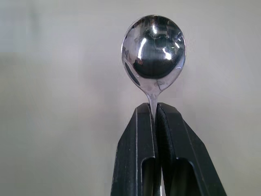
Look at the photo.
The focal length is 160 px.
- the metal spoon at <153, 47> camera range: 10 cm.
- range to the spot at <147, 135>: 7 cm.
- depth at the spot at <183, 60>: 11 cm.
